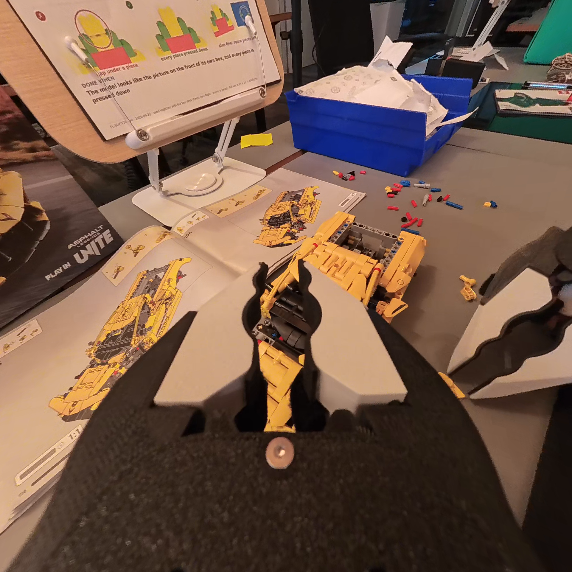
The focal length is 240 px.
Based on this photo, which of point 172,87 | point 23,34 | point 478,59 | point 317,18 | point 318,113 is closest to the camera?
point 23,34

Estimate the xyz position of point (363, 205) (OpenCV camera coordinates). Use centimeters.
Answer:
(12.6, -13.1, 39.0)

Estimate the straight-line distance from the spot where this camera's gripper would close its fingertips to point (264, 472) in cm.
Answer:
11.8

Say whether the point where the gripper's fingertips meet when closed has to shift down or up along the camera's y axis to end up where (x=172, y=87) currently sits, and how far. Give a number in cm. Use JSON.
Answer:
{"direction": "up", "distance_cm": 23.0}

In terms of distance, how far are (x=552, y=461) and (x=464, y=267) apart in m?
0.194

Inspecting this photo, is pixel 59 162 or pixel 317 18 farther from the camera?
pixel 317 18

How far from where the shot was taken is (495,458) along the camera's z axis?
0.175m

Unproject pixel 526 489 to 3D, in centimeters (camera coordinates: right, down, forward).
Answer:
(16.3, 13.8, 16.3)

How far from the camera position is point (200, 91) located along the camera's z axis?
0.315 m

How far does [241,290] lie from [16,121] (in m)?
0.327

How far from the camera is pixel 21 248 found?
0.886 feet

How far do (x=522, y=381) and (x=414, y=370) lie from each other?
6.62 inches

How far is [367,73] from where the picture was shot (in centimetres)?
49.3

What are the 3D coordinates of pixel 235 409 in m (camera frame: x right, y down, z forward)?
(-0.015, 0.036, 0.070)

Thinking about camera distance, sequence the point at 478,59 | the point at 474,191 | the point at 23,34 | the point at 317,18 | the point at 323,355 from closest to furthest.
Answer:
the point at 323,355
the point at 23,34
the point at 474,191
the point at 478,59
the point at 317,18

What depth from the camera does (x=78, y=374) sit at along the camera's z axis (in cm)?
23.6

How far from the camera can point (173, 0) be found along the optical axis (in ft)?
0.925

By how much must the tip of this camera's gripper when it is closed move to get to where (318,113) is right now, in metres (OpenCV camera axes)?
(0.061, -0.314, 0.303)

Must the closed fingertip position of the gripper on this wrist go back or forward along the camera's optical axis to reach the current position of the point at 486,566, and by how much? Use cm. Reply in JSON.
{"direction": "back", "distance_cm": 11.6}

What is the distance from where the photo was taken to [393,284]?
22.4cm

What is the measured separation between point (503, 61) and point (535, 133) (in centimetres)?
75.1

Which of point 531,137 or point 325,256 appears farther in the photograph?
point 531,137

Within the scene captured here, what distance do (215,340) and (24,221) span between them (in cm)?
33.5

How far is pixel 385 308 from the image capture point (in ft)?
0.705

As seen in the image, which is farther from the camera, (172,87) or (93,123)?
(172,87)

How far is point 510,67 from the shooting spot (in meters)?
0.865

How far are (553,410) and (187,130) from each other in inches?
18.61
